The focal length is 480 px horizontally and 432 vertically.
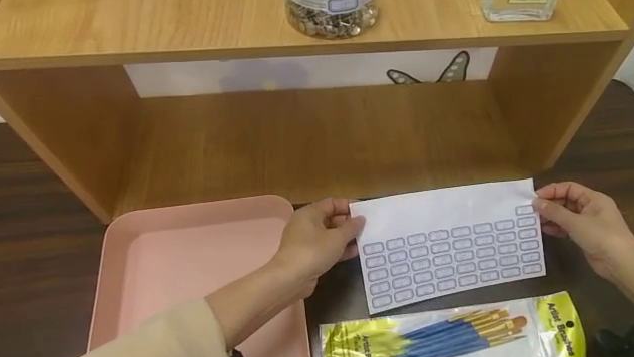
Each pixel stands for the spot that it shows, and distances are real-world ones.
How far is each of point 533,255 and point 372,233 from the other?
7.18 inches

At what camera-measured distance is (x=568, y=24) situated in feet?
1.14

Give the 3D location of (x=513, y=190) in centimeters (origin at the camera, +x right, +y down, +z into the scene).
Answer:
(20.7, 1.5, 48.8)

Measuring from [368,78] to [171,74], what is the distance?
0.26 metres

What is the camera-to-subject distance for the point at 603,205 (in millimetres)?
449

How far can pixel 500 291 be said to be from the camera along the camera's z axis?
0.50m

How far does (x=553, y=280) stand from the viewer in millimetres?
504

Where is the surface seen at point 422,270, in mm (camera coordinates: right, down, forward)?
(107, 104, 487)

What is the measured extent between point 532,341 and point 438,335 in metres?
0.09

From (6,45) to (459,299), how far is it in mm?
453

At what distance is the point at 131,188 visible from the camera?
1.906ft

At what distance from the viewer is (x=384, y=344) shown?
46.5 cm

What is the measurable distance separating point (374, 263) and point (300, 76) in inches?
12.01

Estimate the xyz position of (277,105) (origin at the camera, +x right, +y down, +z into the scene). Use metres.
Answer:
(-0.051, -0.107, 0.641)

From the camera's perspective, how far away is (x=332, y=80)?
0.65 metres

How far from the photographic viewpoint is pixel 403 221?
482 mm

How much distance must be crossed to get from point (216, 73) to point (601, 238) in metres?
0.49

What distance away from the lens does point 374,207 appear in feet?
1.57
